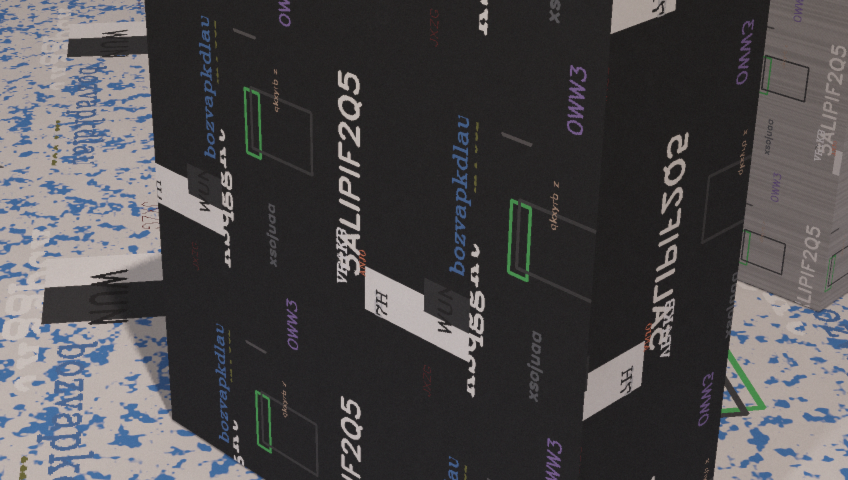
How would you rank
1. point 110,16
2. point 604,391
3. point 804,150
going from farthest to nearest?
point 110,16
point 804,150
point 604,391

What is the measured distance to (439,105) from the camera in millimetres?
393

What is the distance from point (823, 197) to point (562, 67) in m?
0.258

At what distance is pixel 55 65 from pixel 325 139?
1.424 ft

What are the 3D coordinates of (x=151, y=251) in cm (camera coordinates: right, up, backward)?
(-10.9, -0.5, -64.4)

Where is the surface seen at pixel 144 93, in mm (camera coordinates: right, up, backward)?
(-138, 73, -794)

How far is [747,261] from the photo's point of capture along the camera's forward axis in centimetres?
62.2

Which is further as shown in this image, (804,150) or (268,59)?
(804,150)

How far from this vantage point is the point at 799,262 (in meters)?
0.606

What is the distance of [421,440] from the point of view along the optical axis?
44.1cm

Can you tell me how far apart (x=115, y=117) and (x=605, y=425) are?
426 mm

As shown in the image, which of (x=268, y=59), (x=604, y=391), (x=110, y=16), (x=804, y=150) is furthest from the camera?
(x=110, y=16)

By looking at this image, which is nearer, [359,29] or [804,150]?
[359,29]

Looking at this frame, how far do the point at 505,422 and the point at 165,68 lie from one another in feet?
0.491

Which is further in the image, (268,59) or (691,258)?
(268,59)

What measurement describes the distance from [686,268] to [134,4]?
577mm

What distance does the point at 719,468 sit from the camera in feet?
1.692

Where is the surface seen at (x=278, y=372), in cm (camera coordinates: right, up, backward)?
(-4.4, -4.0, -48.1)

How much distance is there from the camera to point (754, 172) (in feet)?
1.989

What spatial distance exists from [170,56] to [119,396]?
13.7 cm

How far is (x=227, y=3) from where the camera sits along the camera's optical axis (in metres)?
0.440

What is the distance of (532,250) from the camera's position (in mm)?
386

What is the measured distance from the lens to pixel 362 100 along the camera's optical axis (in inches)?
16.26
